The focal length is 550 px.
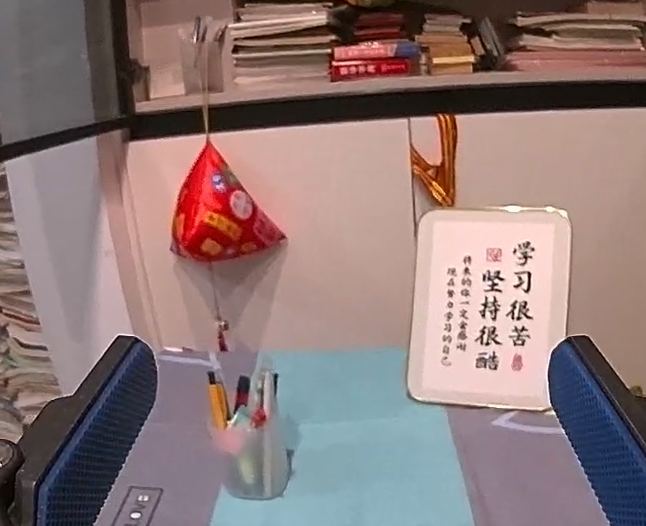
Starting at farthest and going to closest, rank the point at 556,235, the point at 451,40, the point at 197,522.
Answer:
the point at 451,40 > the point at 556,235 > the point at 197,522

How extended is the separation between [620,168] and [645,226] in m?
0.131

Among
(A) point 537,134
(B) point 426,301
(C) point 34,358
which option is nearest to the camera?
(B) point 426,301

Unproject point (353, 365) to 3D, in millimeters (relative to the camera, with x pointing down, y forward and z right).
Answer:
(147, 777, 42)

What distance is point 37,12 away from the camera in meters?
0.687

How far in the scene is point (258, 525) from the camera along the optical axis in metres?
0.495

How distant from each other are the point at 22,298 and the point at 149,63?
0.622 metres

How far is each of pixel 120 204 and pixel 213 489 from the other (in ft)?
2.028

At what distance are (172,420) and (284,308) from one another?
0.399 meters

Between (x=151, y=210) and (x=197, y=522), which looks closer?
(x=197, y=522)

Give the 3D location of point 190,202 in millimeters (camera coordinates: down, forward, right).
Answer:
(-94, 861, -214)

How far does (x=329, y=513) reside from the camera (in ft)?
1.658

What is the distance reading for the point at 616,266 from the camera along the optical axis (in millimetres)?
935

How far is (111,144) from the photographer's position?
93.7 cm

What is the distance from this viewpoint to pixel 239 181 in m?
0.905

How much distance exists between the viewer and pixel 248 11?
3.104 feet

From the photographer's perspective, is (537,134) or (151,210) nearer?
(537,134)

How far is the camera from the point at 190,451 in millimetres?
611

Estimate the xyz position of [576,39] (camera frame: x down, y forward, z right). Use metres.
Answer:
(-0.424, 0.915, 0.494)

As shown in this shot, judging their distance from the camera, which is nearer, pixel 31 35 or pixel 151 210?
pixel 31 35

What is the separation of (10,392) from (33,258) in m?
0.507

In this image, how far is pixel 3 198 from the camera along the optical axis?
3.471 ft

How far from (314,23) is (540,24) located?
436 mm
